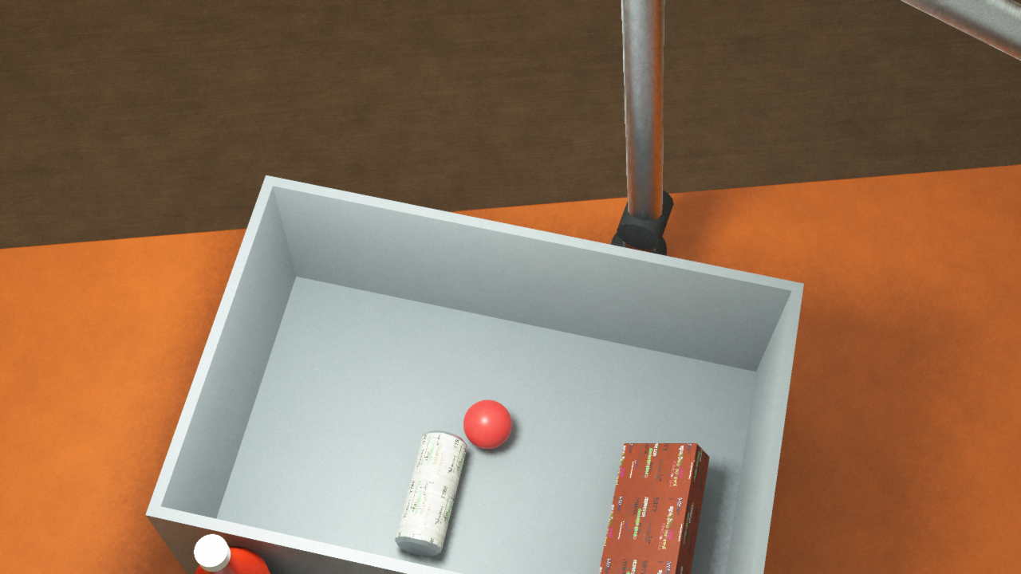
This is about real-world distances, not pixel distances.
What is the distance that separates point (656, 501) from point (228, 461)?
0.488 m

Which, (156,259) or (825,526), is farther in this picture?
(156,259)

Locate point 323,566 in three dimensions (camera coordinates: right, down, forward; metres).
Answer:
(-0.187, 0.279, 1.383)

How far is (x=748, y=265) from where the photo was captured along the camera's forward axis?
5.731 feet

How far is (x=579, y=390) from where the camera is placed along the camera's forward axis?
166.2 centimetres

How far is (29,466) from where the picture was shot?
1608 mm

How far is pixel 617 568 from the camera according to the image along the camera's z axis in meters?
1.520

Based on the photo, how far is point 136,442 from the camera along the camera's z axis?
1.624 m

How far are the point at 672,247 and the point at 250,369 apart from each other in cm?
54.8

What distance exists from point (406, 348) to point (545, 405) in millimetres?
183

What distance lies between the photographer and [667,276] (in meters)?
1.516

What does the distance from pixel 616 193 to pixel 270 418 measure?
41.43 inches

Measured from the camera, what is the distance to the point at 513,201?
2507 mm

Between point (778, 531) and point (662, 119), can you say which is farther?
point (778, 531)

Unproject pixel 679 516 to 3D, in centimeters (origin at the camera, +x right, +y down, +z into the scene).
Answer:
(18.4, 25.1, 151.4)

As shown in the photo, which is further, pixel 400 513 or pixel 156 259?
pixel 156 259

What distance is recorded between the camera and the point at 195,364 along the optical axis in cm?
167.1
